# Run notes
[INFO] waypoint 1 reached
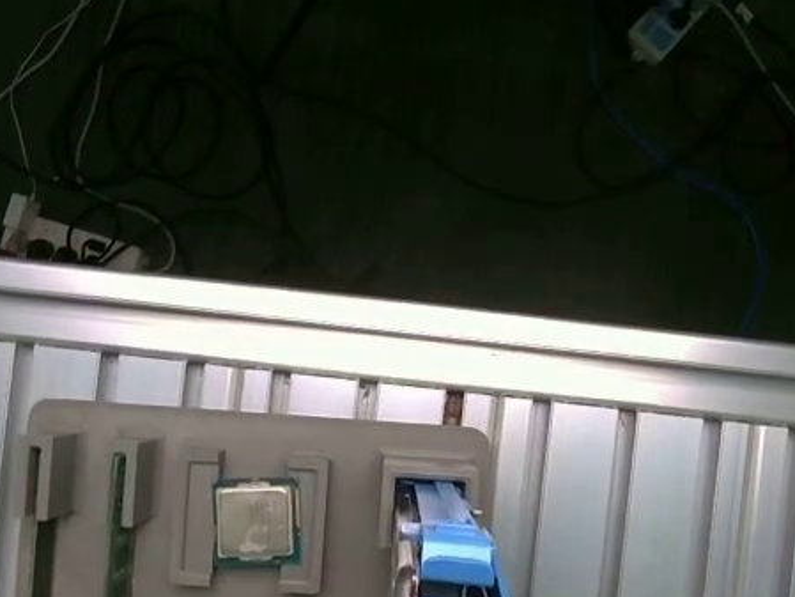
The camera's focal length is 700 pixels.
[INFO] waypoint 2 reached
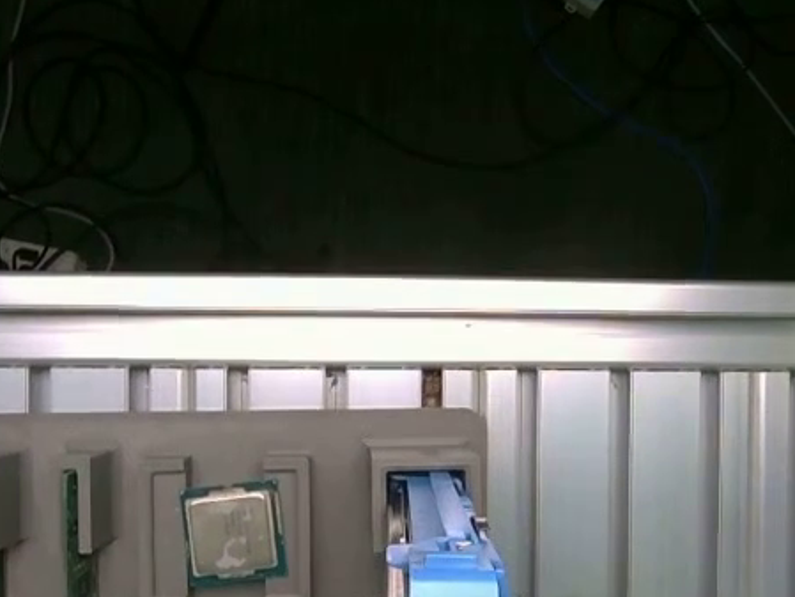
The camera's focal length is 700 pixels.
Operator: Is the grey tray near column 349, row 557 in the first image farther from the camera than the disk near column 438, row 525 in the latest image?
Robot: yep
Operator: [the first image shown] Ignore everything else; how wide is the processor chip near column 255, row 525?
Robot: 0.035 metres
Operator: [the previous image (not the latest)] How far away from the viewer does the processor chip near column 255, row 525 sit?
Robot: 0.298 metres
